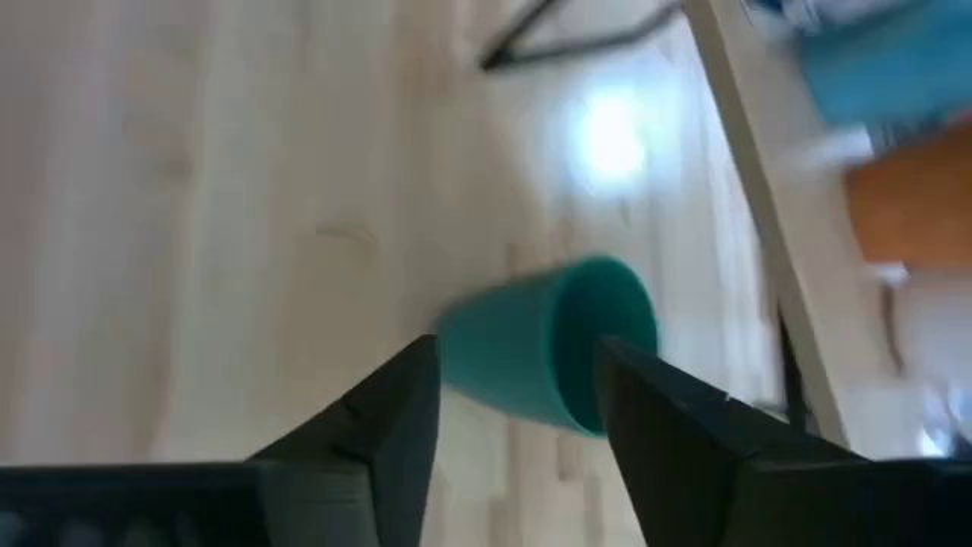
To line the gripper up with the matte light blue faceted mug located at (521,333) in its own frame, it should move 0.5 cm right and 3.8 cm down.
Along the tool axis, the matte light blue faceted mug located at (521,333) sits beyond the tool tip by 8.4 cm.
